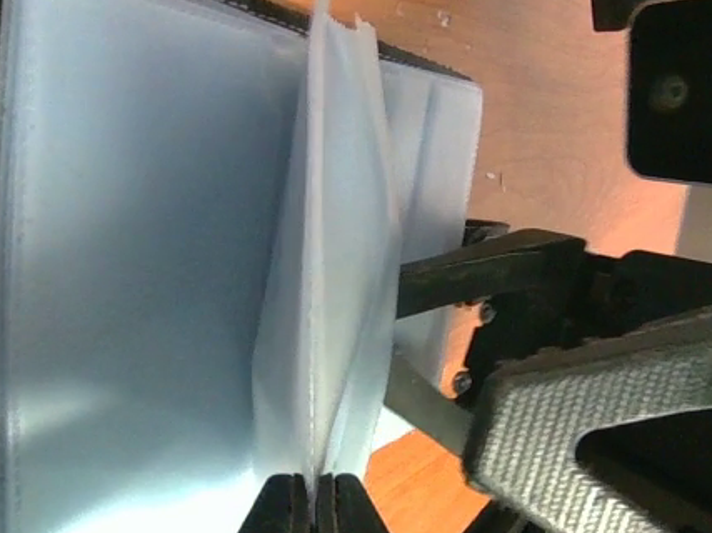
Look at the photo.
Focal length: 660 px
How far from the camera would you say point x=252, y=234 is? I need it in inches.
~4.5in.
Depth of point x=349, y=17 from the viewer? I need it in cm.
~14.2cm.
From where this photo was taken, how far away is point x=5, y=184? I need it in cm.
~7.4cm.
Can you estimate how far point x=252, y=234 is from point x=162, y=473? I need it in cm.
~4.3cm.
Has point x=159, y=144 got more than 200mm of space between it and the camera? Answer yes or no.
No.
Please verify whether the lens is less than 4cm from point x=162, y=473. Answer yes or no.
No.
